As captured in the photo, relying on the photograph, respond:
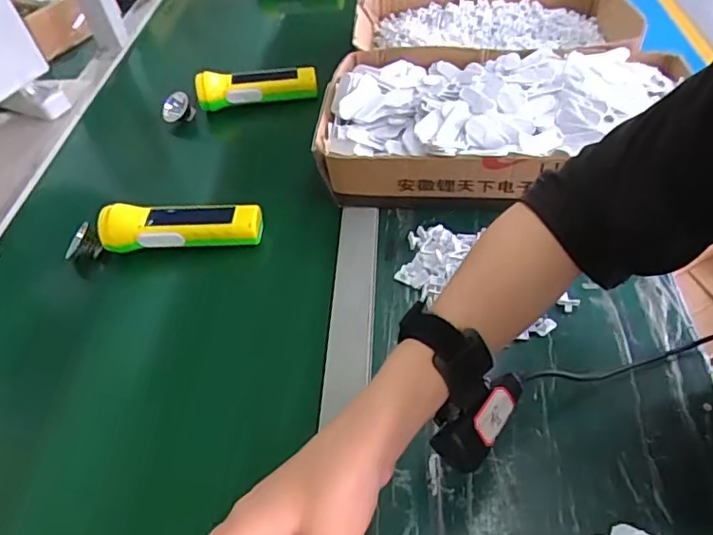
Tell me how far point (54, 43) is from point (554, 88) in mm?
922

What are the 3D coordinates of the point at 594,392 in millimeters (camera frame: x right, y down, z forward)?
(206, 108, 471)

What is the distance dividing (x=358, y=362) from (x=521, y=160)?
264mm

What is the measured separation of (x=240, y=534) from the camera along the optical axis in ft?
1.025

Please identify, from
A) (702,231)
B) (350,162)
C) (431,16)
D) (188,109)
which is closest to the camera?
(702,231)

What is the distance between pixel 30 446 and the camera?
0.896 metres

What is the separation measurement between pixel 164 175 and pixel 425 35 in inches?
20.15

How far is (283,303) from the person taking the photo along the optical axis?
2.502ft

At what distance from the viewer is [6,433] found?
88.5 centimetres

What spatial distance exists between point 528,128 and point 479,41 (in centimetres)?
37.0

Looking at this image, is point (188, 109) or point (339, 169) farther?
point (188, 109)

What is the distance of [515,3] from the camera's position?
0.946m

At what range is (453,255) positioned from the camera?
57.0cm

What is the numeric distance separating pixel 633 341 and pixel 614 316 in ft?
0.098

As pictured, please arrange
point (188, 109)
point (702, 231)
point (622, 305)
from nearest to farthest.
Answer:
point (702, 231) → point (622, 305) → point (188, 109)

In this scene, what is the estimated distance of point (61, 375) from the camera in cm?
91.6

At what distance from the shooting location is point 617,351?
0.498m

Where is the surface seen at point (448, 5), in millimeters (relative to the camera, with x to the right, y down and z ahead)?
(156, -441, 936)

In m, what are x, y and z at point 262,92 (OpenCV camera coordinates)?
(-0.136, -0.254, 0.829)

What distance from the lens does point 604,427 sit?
0.453 metres

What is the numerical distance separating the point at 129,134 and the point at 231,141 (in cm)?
20.7

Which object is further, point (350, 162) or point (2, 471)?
point (2, 471)

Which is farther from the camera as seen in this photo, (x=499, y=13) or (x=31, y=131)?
(x=499, y=13)
